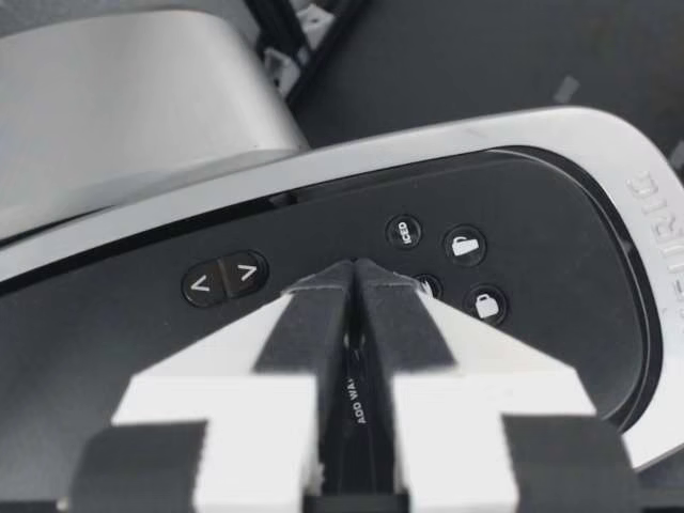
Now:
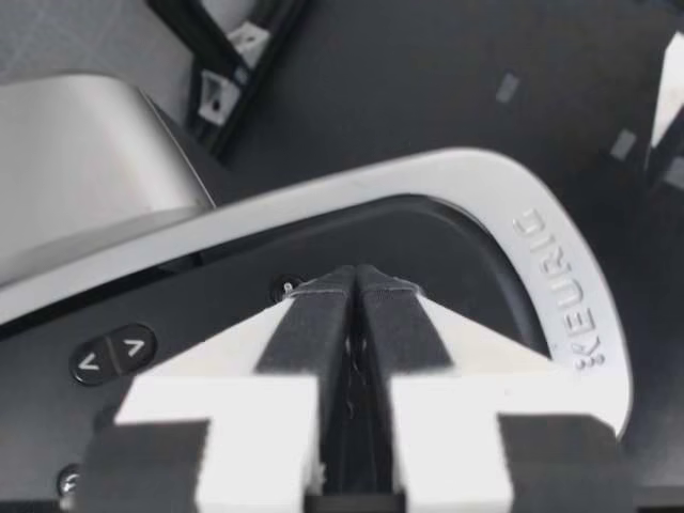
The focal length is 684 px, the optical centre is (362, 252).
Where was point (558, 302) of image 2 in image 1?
[669, 267]
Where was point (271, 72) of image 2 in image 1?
[331, 56]
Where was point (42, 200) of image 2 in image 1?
[147, 130]
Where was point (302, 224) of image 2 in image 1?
[417, 167]
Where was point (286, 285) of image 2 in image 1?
[399, 226]
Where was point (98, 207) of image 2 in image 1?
[203, 141]
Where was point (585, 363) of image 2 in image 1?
out of view
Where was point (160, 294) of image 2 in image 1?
[272, 224]
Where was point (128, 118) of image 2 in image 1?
[235, 58]
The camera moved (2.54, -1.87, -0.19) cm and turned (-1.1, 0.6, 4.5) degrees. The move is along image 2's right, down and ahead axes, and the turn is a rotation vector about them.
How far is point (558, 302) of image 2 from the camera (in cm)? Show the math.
In image 1: (669, 267)
Lens distortion: small
Corrected for the turn = (669, 267) rotated by (1.1, -0.6, -4.5) degrees = (660, 230)
Parallax in x = 660 - 558 = 102 px
Pixels from centre = 660 - 362 = 298 px
Depth = (focal length · move right - pixels from centre · move ahead) / parallax = (684 · 2.54 - 298 · (-0.19)) / 102 = (1737.36 - (-56.62)) / 102 = 1793.98 / 102 = 17.6 cm
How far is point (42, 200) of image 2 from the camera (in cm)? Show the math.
In image 1: (147, 130)
Lens distortion: small
Corrected for the turn = (147, 130) rotated by (1.1, -0.6, -4.5) degrees = (129, 134)
Parallax in x = 129 - 42 = 87 px
Pixels from centre = 129 - 362 = -233 px
Depth = (focal length · move right - pixels from centre · move ahead) / parallax = (684 · 2.54 - (-233) · (-0.19)) / 87 = (1737.36 - 44.27) / 87 = 1693.09 / 87 = 19.5 cm
